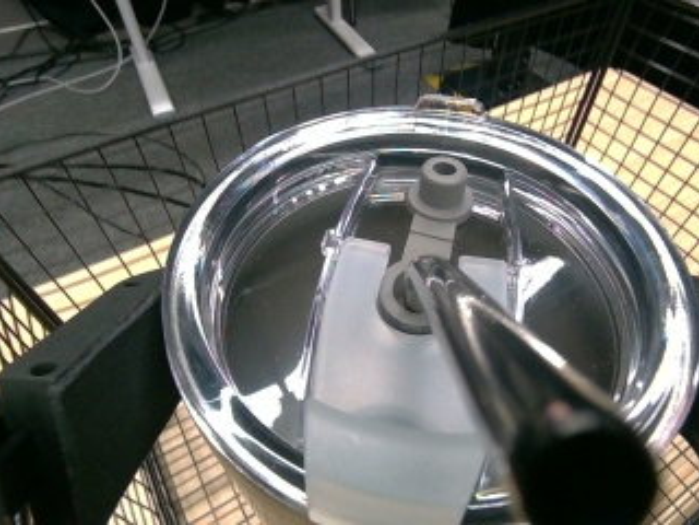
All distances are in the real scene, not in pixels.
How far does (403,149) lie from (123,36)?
2.126 metres

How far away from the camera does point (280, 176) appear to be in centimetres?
10.8

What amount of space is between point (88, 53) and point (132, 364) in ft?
7.160

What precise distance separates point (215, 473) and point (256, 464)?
8.05 inches

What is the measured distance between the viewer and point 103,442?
68mm

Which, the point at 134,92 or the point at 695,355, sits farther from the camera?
the point at 134,92

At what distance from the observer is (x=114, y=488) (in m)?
0.071

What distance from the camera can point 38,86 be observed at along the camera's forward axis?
1.713 meters

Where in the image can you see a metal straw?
[499, 370]

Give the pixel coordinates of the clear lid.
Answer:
(433, 329)

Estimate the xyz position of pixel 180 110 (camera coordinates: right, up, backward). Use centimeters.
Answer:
(-56.3, 50.7, -160.6)

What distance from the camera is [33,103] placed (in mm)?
1640

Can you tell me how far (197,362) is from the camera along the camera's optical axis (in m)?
0.074

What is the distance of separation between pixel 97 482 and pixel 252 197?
59 millimetres

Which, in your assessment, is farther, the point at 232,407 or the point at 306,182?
the point at 306,182

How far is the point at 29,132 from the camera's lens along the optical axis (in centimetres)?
153.7

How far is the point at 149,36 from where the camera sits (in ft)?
6.122

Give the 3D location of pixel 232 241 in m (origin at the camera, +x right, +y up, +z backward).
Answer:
(-0.024, 0.004, -0.099)

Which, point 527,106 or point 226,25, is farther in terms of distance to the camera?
point 226,25
